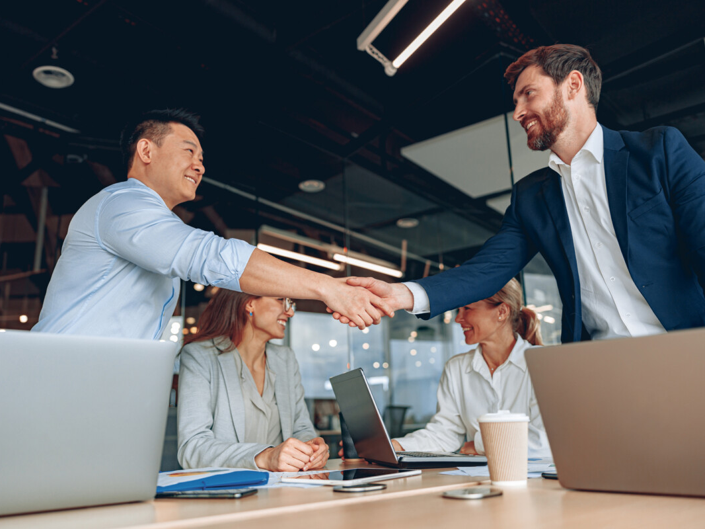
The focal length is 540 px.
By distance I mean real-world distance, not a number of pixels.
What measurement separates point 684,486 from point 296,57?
12.0ft

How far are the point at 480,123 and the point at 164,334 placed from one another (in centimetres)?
382

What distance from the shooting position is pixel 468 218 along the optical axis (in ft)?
16.2

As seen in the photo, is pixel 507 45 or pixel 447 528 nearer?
pixel 447 528

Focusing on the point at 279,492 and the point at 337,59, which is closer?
the point at 279,492

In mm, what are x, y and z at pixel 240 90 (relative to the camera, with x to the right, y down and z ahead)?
(-855, -1326, 4099)

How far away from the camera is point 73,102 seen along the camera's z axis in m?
4.38

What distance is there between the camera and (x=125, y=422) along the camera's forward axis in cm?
82

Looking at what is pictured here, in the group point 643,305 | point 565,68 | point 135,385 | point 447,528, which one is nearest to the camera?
point 447,528

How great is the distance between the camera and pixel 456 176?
4.73 meters

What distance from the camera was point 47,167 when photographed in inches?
201

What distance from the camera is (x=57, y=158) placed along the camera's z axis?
5.02 meters

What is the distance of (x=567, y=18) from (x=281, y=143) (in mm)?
2680

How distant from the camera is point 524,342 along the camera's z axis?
2.50 metres

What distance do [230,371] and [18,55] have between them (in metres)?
3.14

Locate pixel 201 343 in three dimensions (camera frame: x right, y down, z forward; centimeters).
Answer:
(-64, 33, 226)

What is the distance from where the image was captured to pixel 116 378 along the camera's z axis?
0.81 metres

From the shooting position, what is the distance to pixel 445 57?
391cm

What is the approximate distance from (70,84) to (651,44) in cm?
407

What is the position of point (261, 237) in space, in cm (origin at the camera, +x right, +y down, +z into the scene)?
(-96, -29, 567)

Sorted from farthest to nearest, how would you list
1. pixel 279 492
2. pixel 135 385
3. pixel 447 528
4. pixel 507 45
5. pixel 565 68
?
pixel 507 45, pixel 565 68, pixel 279 492, pixel 135 385, pixel 447 528

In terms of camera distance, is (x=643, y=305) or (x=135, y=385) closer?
(x=135, y=385)

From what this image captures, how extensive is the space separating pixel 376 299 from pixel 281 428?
72 cm
